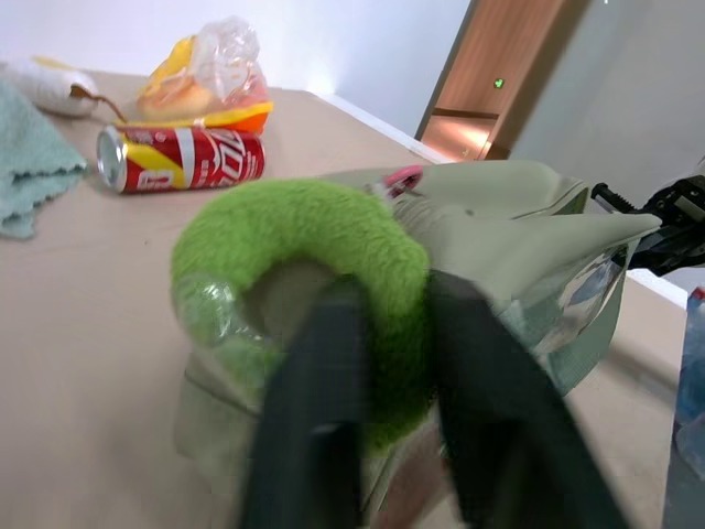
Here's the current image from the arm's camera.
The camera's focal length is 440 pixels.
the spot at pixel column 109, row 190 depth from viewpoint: 36 centimetres
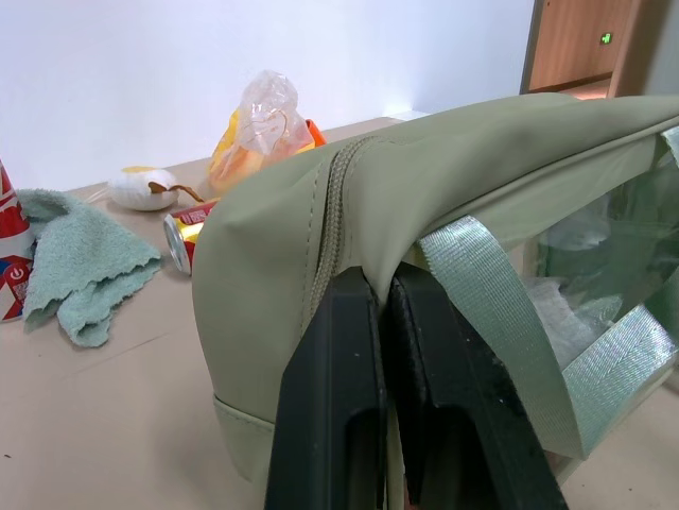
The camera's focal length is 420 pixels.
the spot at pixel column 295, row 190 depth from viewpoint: 12 centimetres
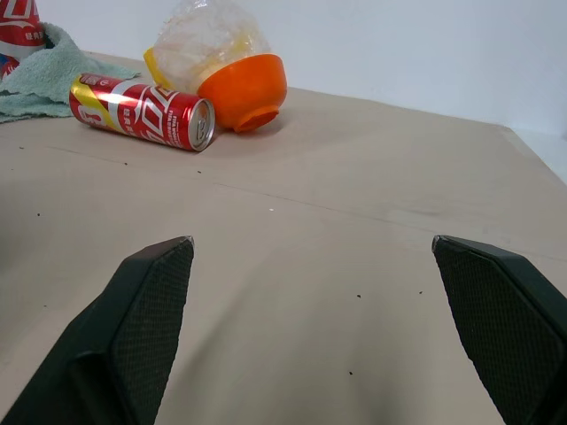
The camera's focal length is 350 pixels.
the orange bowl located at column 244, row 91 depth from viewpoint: 37 centimetres
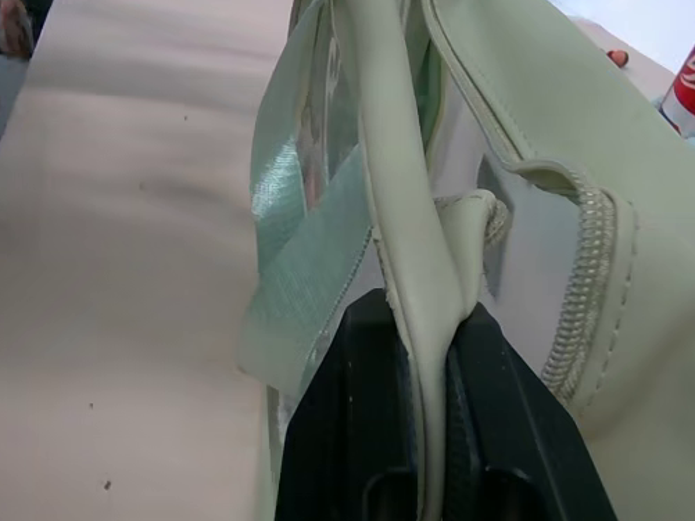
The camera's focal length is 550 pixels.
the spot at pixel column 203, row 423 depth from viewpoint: 21 centimetres
